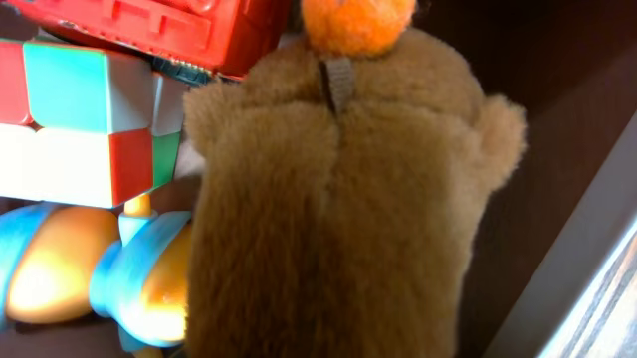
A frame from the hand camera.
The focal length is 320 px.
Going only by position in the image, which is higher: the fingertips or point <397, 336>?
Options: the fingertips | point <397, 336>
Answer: the fingertips
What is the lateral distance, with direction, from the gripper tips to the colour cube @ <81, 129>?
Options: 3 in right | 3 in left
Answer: 3 in left
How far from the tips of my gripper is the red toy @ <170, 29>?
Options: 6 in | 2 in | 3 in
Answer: 3 in
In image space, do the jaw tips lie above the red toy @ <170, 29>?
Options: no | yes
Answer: no
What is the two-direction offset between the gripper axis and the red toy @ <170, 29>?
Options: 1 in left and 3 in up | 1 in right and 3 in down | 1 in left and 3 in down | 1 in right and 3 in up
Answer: 1 in left and 3 in up
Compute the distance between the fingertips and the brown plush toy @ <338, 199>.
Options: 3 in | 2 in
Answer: 2 in
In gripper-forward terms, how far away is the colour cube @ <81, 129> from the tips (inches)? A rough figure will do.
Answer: 1 in
